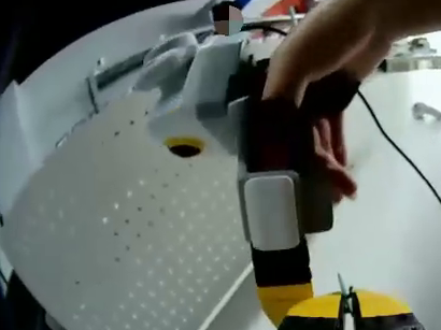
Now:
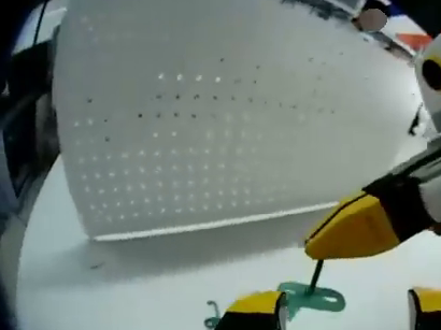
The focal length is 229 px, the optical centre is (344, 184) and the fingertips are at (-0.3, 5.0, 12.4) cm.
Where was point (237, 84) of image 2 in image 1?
[157, 172]
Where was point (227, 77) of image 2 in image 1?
[146, 175]
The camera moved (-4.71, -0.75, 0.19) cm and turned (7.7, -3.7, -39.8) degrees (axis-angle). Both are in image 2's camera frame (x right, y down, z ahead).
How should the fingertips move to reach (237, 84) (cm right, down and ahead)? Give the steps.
Same point in image 1: (157, 172)
Lens distortion: too large to triangulate
Depth ≈ 25.8 cm
Right of the camera ≈ -14.2 cm
Down from the camera ≈ -13.2 cm
Offset = (right, down, depth) - fingertips = (-14.2, -13.2, 25.8) - (-0.3, 5.0, 12.4) = (-13.9, -18.2, 13.4) cm
Between the fingers? no
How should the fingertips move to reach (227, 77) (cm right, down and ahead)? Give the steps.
Same point in image 1: (146, 175)
Lens distortion: too large to triangulate
Depth ≈ 24.4 cm
Right of the camera ≈ -15.1 cm
Down from the camera ≈ -13.7 cm
Offset = (right, down, depth) - fingertips = (-15.1, -13.7, 24.4) - (-0.3, 5.0, 12.4) = (-14.8, -18.7, 12.0) cm
Between the fingers? no
